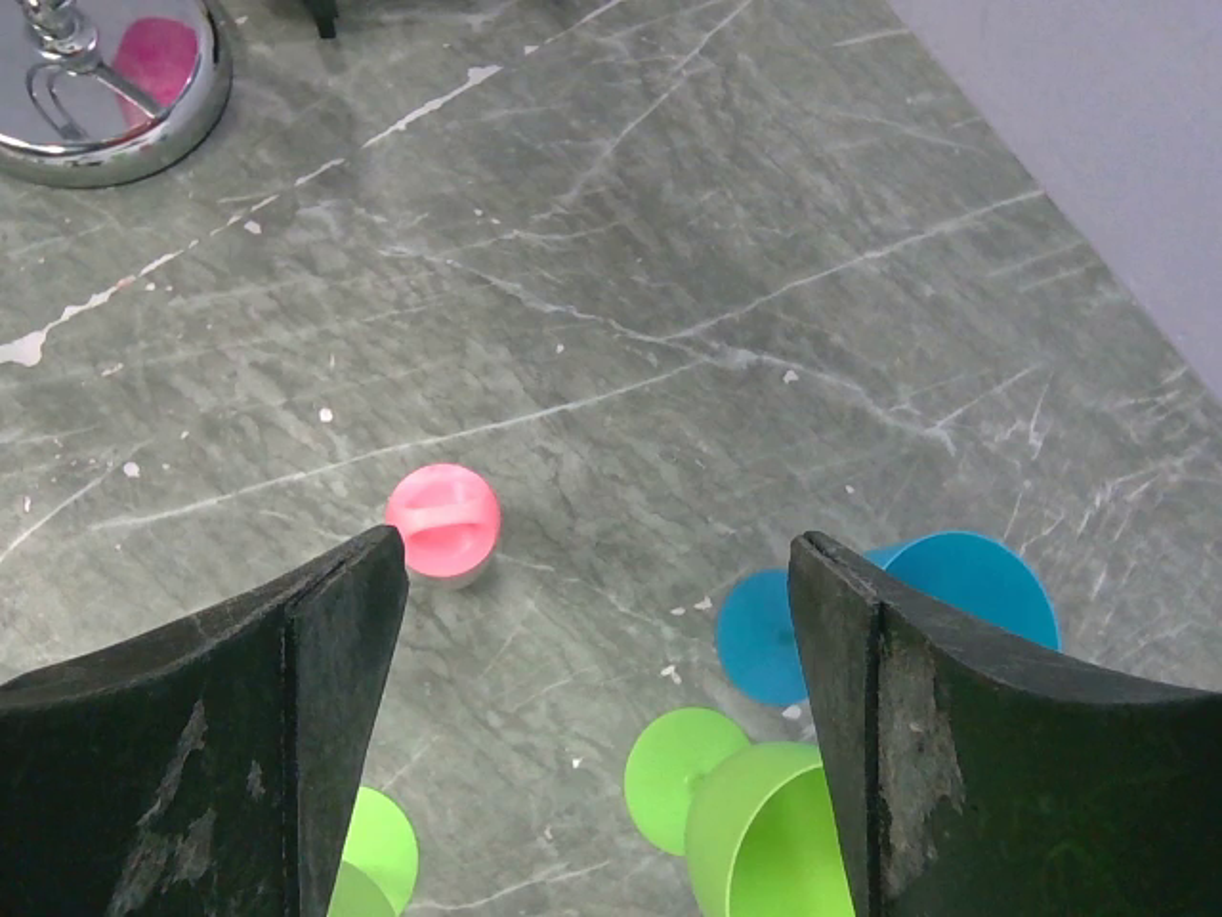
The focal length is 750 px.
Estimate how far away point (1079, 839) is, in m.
0.062
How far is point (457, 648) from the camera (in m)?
0.384
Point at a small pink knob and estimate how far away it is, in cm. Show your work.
Location: (443, 507)
Endpoints: (442, 465), (442, 579)
Size in pixels = 579 − 465 = 114 px
Real size ≈ 4.2 cm
Depth = focal length × real size / size in pixels = 750 × 4.2 / 114 = 27.6 cm
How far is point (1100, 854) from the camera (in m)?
0.060
